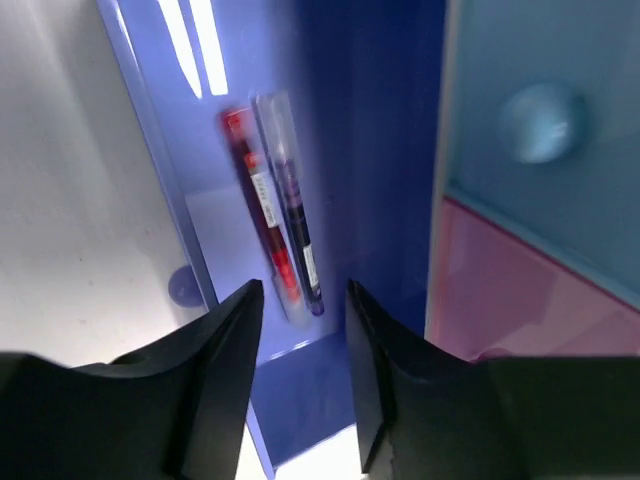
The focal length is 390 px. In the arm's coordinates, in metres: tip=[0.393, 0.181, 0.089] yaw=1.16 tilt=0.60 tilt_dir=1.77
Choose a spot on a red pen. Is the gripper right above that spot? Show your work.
Red pen: at (262, 215)
Where the gripper would land: (238, 210)
Gap right in the image ≈ 0.012 m
Gap up in the image ≈ -0.006 m
Image right, in the arm's axes = (cos(yaw), sin(yaw)) = (cos(1.16), sin(1.16)) = (0.399, 0.917)
Image up, in the arm's axes = (-sin(yaw), cos(yaw)) = (-0.917, 0.399)
Move = gap right × image right + gap up × image up = 0.012 × (0.399, 0.917) + (-0.006) × (-0.917, 0.399) = (0.010, 0.009) m
New position = tip + move = (0.393, 0.181) + (0.010, 0.009) = (0.403, 0.190) m
Length of the move = √(0.010² + 0.009²) = 0.013 m
Lined up (within 0.02 m)? 0.013 < 0.02, so yes
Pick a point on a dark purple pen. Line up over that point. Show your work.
Dark purple pen: at (295, 225)
Where the gripper would land: (238, 210)
Gap right in the image ≈ 0.029 m
Gap up in the image ≈ -0.015 m
Image right, in the arm's axes = (cos(yaw), sin(yaw)) = (cos(1.16), sin(1.16)) = (0.399, 0.917)
Image up, in the arm's axes = (-sin(yaw), cos(yaw)) = (-0.917, 0.399)
Move = gap right × image right + gap up × image up = 0.029 × (0.399, 0.917) + (-0.015) × (-0.917, 0.399) = (0.025, 0.021) m
New position = tip + move = (0.393, 0.181) + (0.025, 0.021) = (0.418, 0.202) m
Length of the move = √(0.025² + 0.021²) = 0.033 m
Lined up to begin with (within 0.02 m)? 0.033 ≥ 0.02, so no
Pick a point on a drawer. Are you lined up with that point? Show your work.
Drawer: at (330, 390)
Where the gripper would land: (238, 210)
Gap right in the image ≈ 0.033 m
Gap up in the image ≈ -0.119 m
Image right, in the arm's axes = (cos(yaw), sin(yaw)) = (cos(1.16), sin(1.16)) = (0.399, 0.917)
Image up, in the arm's axes = (-sin(yaw), cos(yaw)) = (-0.917, 0.399)
Move = gap right × image right + gap up × image up = 0.033 × (0.399, 0.917) + (-0.119) × (-0.917, 0.399) = (0.122, -0.017) m
New position = tip + move = (0.393, 0.181) + (0.122, -0.017) = (0.515, 0.164) m
Length of the move = √(0.122² + (-0.017)²) = 0.123 m
Lined up (within 0.02 m)? 0.123 ≥ 0.02, so no
